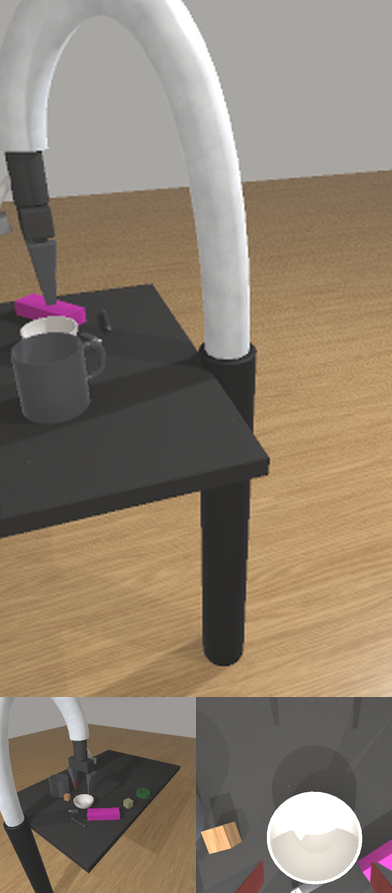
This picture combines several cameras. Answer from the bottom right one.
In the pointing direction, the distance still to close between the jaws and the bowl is 3 inches.
